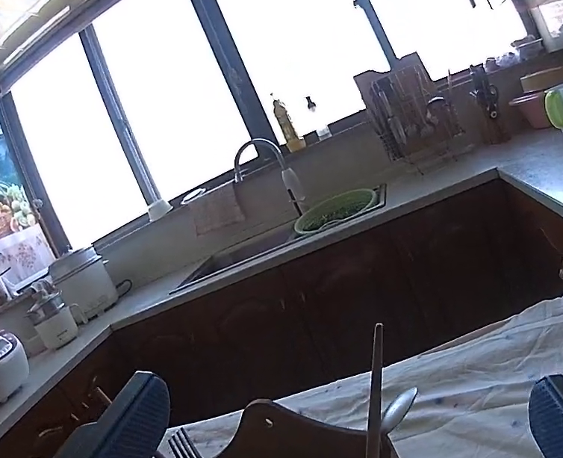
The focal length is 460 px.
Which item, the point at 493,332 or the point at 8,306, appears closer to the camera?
the point at 493,332

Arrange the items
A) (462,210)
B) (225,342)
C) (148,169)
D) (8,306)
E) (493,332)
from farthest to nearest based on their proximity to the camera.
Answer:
(148,169), (8,306), (225,342), (462,210), (493,332)

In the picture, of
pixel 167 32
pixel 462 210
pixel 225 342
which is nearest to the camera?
pixel 462 210

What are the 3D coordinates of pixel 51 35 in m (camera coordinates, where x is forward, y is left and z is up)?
(2.134, 1.284, 1.046)

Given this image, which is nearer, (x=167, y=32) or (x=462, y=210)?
(x=462, y=210)

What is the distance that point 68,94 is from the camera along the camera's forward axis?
224.0 centimetres

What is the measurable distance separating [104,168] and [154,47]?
26.35 inches

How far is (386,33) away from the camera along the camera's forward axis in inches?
72.51

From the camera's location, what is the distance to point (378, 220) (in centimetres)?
129.4

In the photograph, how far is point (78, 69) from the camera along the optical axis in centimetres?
219.5

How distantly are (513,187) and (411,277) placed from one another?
411 millimetres

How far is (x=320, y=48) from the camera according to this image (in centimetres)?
191.8

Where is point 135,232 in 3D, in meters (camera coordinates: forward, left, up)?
(2.144, 0.706, -0.014)

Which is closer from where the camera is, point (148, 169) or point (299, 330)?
point (299, 330)

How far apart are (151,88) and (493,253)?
5.717ft

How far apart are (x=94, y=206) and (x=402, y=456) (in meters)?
2.28

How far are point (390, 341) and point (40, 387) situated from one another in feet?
3.60

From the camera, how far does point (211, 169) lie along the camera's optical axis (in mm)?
2174

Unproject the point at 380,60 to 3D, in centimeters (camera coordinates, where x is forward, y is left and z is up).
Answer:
(187.2, -41.2, 73.6)

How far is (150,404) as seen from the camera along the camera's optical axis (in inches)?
4.07

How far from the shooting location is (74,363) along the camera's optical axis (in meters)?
1.37

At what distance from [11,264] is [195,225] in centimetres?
101.4

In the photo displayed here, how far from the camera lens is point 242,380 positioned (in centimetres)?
152.5
